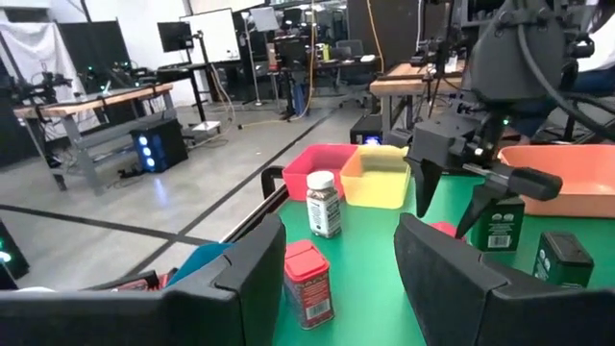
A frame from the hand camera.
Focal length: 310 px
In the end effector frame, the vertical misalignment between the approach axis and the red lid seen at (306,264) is 0.16 m down.
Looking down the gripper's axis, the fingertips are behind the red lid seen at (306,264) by 0.20 m.
